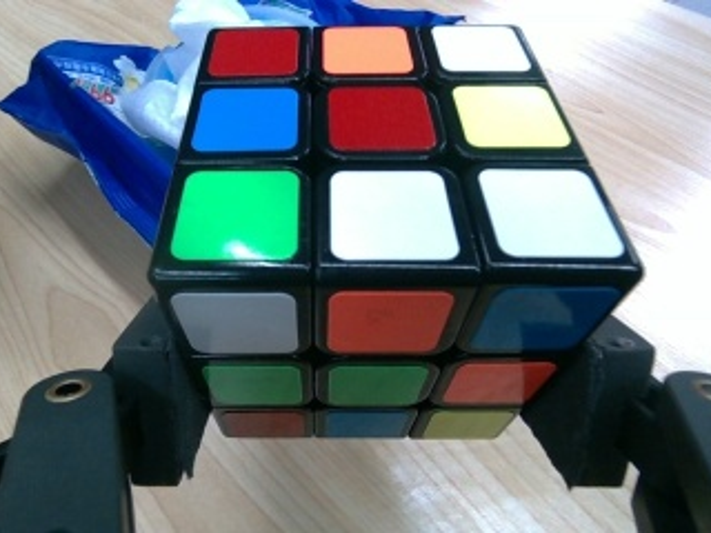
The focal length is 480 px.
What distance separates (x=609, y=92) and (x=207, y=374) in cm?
31.1

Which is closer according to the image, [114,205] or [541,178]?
[541,178]

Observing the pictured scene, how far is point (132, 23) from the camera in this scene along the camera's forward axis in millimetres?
299

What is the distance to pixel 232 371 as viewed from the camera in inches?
2.99

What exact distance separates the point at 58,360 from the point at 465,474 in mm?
140

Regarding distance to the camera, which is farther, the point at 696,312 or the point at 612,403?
the point at 696,312

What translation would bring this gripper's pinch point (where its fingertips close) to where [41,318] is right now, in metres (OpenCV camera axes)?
(-0.115, 0.013, 0.054)

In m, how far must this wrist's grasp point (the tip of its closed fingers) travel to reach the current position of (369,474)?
0.068

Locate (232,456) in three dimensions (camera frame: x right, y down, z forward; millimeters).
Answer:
(-38, 59, 147)

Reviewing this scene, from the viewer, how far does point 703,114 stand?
0.972 ft

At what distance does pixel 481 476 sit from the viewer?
15.3cm

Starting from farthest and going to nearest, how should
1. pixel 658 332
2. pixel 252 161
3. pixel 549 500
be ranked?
pixel 658 332
pixel 549 500
pixel 252 161

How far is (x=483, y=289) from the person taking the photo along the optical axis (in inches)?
2.43

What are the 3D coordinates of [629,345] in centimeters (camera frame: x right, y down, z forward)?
(4.0, 1.2, 7.3)

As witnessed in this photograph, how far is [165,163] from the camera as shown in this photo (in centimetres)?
16.3

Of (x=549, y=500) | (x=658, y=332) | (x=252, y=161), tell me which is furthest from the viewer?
(x=658, y=332)

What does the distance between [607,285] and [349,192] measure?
0.035 m

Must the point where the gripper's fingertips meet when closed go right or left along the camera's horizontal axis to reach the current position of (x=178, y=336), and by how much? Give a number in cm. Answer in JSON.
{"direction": "left", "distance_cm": 2.5}

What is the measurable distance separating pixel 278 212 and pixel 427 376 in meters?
0.037

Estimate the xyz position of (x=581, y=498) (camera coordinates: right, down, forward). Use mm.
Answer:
(69, 71, 153)

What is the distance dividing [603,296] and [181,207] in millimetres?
56

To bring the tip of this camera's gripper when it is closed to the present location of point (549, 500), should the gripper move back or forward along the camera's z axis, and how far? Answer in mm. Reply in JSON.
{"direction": "forward", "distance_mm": 38}

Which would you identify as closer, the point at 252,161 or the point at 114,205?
the point at 252,161

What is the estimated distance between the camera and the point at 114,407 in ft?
0.193

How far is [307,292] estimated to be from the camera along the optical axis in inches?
2.40

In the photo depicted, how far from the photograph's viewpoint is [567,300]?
6.5 cm
